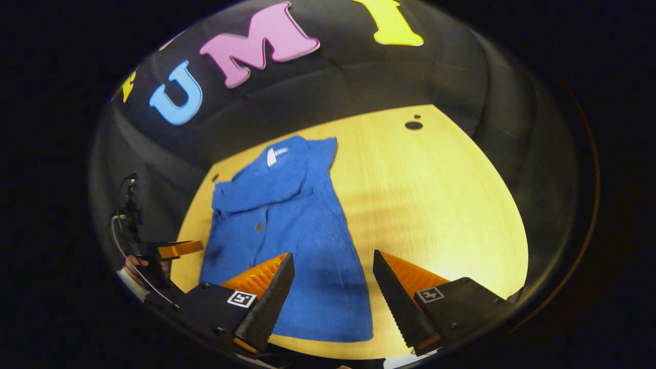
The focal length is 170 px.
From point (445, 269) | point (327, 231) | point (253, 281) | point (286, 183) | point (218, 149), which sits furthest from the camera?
point (218, 149)

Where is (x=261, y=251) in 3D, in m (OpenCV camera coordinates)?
(-0.137, 0.145, 0.291)

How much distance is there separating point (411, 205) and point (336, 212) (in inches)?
5.51

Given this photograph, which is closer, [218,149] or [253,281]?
[253,281]

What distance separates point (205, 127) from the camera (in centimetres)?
49.1

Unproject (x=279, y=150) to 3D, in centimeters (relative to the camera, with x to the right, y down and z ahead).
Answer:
(-17.3, -15.0, 53.5)

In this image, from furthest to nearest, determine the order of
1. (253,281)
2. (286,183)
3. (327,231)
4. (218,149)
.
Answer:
1. (218,149)
2. (286,183)
3. (327,231)
4. (253,281)

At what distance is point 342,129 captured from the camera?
513 millimetres

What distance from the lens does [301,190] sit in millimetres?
361

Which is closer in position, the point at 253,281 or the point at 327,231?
the point at 253,281

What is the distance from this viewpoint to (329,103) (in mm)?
488

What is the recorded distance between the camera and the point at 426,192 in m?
0.28

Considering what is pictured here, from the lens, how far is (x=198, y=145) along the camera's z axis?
0.56 m

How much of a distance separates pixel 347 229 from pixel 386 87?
506 mm

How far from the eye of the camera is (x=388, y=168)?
34.4cm

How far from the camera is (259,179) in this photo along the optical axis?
451 millimetres

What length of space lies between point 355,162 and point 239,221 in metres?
0.34

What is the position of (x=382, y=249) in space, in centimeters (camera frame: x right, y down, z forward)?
(8.6, 11.2, 23.9)

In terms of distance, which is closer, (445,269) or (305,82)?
(445,269)

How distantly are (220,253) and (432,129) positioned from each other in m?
0.70

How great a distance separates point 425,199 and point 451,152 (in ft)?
0.59

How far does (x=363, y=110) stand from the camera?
1.702 ft

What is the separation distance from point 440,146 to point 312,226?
0.38m
